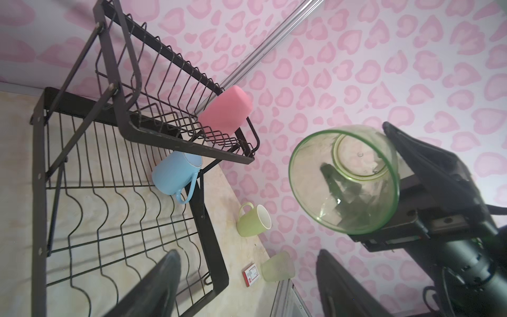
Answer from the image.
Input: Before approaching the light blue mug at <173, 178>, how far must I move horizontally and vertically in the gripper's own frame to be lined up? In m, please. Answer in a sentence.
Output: The in-plane displacement from the gripper axis to the light blue mug at <173, 178> amounts to 0.170 meters to the left and 0.134 meters down.
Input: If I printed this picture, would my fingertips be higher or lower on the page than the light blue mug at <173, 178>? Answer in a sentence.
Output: The fingertips are lower in the picture.
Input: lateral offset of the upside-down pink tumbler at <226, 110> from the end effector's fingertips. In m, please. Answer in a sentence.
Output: Relative to the jaws, the side-to-side position of the upside-down pink tumbler at <226, 110> is 0.041 meters to the left.
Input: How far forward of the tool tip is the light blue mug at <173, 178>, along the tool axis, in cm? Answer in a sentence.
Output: In the pointing direction, the distance still to close between the jaws and the light blue mug at <173, 178> is 28.0 centimeters.
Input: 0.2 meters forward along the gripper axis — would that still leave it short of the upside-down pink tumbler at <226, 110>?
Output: Yes.
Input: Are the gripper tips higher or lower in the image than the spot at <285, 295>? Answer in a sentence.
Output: The gripper tips are higher in the image.
